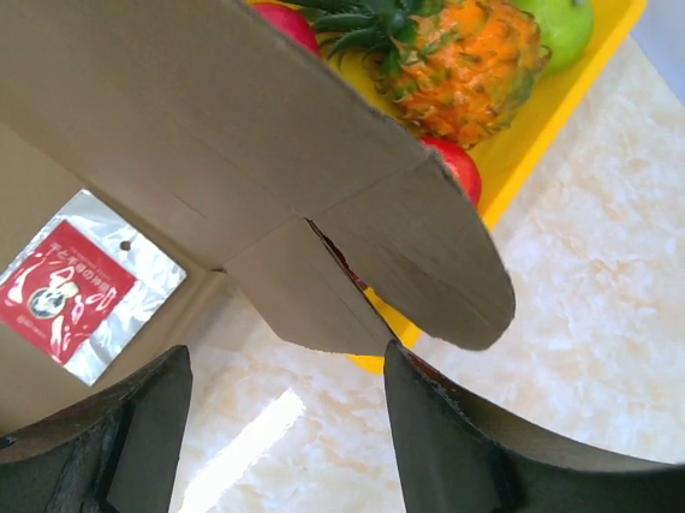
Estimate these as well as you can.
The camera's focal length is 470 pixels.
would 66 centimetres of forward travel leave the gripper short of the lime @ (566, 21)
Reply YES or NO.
NO.

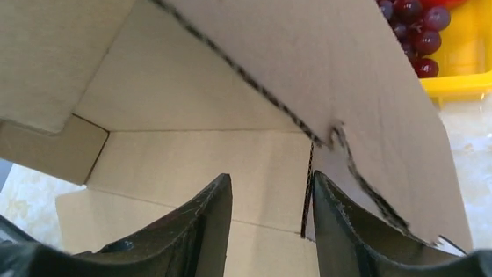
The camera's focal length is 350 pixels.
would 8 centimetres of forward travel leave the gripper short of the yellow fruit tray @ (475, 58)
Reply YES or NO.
YES.

